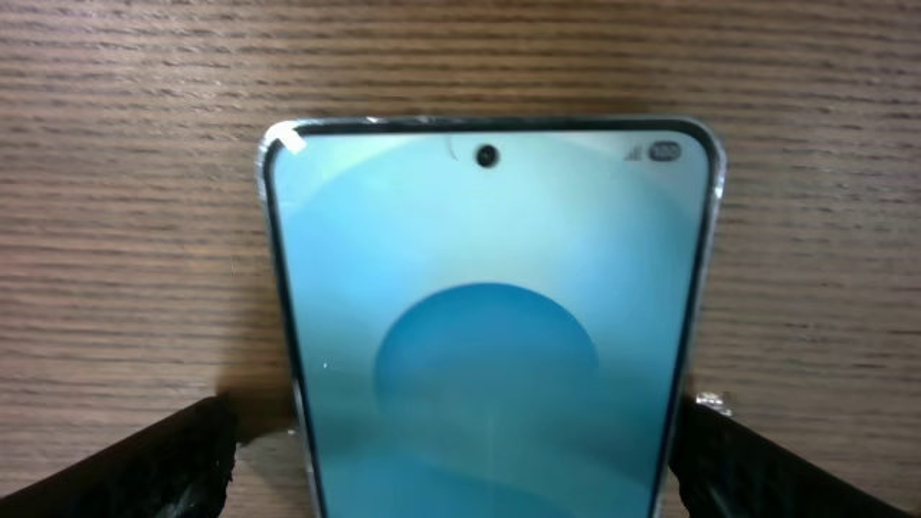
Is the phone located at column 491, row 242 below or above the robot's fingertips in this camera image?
above
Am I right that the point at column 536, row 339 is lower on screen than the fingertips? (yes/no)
no
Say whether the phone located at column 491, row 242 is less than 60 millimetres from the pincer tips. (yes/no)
yes
